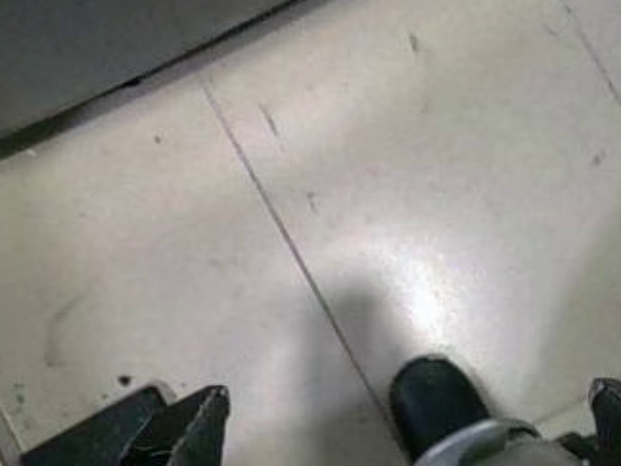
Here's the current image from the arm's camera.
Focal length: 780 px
Operator: How far off is the spot at pixel (528, 119) from whoever took this picture?
Robot: About 656 mm
Operator: How far off is the spot at pixel (620, 108) from whoever took this picture?
Robot: About 651 mm
Operator: How far off is the spot at pixel (516, 390) from whoever took this picture?
Robot: About 644 mm
Operator: How far off is the spot at pixel (10, 160) from whoever took this picture?
Robot: About 684 mm
